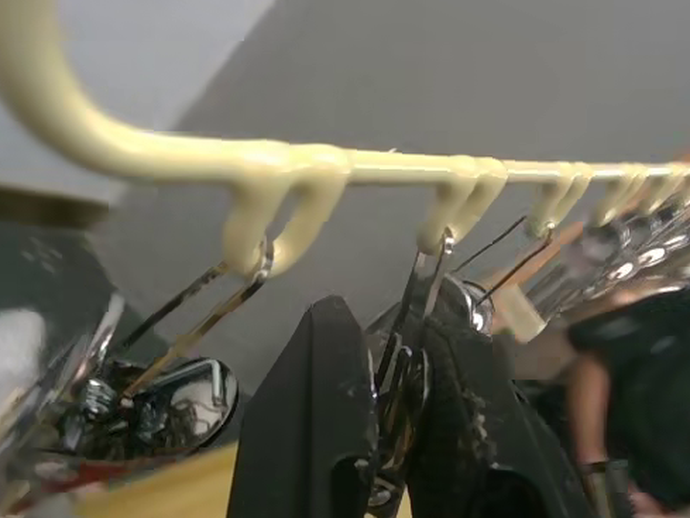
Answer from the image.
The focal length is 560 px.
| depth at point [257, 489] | 2.4 inches |
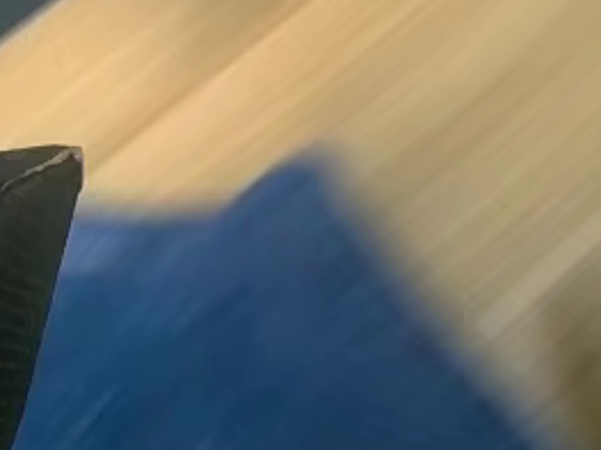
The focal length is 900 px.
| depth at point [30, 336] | 3.5 inches |
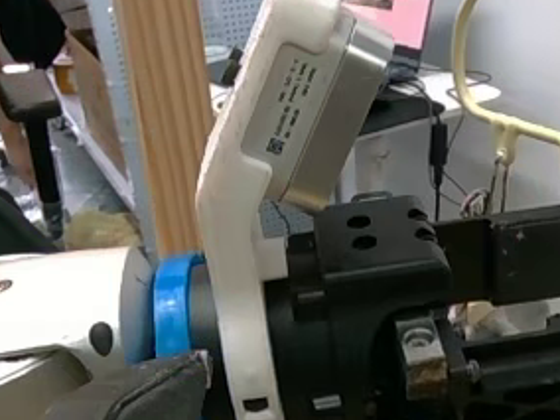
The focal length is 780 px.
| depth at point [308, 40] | 6.0 inches |
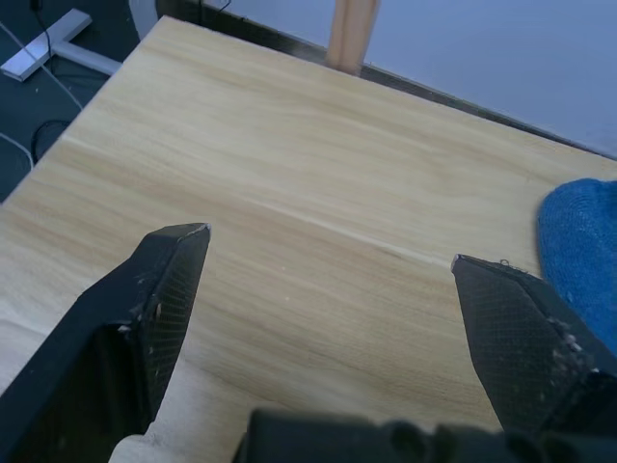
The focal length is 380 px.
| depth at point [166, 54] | 9.5 inches |
